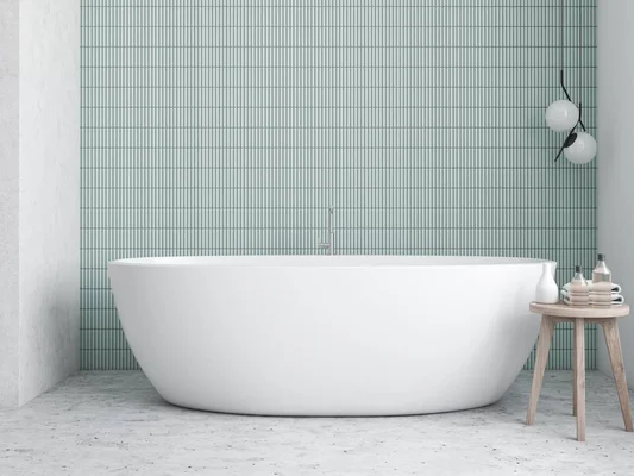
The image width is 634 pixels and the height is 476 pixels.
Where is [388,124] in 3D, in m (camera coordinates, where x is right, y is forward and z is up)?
(0.37, 4.23, 0.59)

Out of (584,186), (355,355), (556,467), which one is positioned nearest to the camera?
(556,467)

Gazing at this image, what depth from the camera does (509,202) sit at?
422 cm

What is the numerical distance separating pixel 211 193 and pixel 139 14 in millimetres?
991

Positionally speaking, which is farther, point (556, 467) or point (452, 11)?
point (452, 11)

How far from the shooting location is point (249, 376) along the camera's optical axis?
2997 mm

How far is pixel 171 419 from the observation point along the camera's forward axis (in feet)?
9.97

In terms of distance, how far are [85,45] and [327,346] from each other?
7.45 feet

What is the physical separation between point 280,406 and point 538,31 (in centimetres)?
243

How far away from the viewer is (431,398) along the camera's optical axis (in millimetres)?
3046

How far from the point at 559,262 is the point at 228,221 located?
5.64 feet

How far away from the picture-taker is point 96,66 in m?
4.24

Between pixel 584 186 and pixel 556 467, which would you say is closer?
pixel 556 467

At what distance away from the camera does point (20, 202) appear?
130 inches

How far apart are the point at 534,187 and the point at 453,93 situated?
641 millimetres

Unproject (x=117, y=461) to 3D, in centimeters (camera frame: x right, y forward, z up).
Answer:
(-61, 249, -68)

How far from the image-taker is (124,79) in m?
4.24

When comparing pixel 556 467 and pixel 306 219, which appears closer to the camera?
pixel 556 467

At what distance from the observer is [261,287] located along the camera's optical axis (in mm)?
2909

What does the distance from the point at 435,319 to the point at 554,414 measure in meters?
0.65

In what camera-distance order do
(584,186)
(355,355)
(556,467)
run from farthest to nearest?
(584,186), (355,355), (556,467)

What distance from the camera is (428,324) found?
2939 millimetres

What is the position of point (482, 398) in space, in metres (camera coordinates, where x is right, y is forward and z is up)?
(0.64, 3.17, -0.62)
